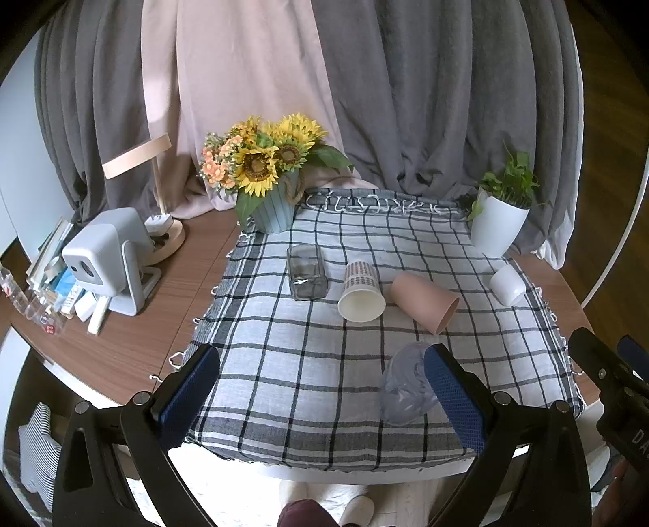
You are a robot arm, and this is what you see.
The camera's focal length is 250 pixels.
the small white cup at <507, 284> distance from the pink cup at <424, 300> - 0.21 metres
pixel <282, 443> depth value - 0.26 metres
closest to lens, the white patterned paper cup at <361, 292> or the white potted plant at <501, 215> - the white patterned paper cup
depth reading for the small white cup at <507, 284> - 0.39 metres
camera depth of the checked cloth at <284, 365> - 0.35 metres
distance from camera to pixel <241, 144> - 0.39 metres
